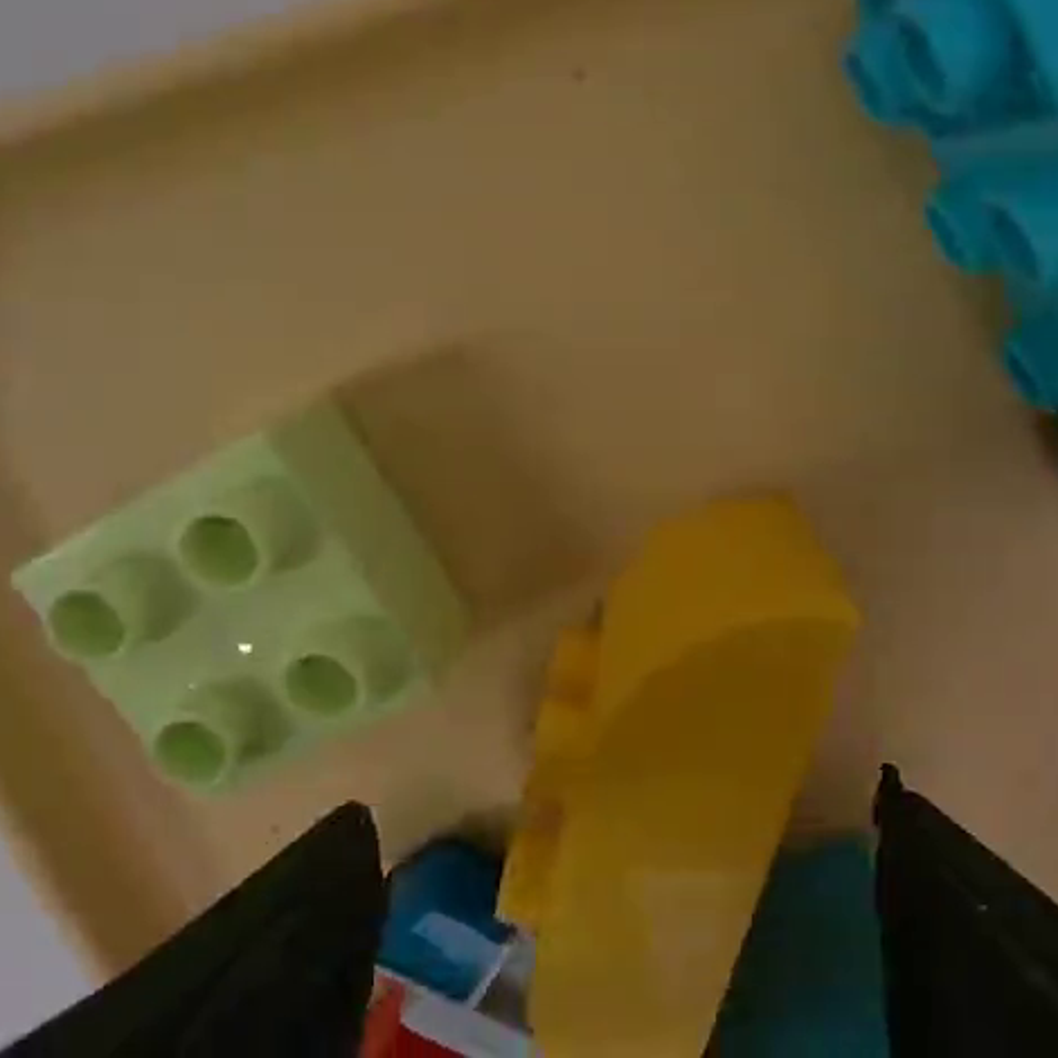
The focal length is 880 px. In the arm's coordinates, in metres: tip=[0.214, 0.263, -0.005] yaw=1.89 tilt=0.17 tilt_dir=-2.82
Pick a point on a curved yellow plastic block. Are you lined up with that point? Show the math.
Curved yellow plastic block: at (710, 746)
Spot straight below the gripper: (631, 845)
Error right in the picture ≈ 0.008 m
Error up in the picture ≈ 0.016 m
Picture right, in the arm's axes = (cos(yaw), sin(yaw)) = (cos(1.89), sin(1.89)) = (-0.314, 0.949)
Picture up, in the arm's axes = (-sin(yaw), cos(yaw)) = (-0.949, -0.314)
Move = error right × picture right + error up × picture up = 0.008 × (-0.314, 0.949) + 0.016 × (-0.949, -0.314) = (-0.018, 0.003) m
Target = tip + move = (0.214, 0.263) + (-0.018, 0.003) = (0.196, 0.266) m
Length of the move = √((-0.018)² + 0.003²) = 0.018 m
Lined up (within 0.02 m)? 0.018 < 0.02, so yes
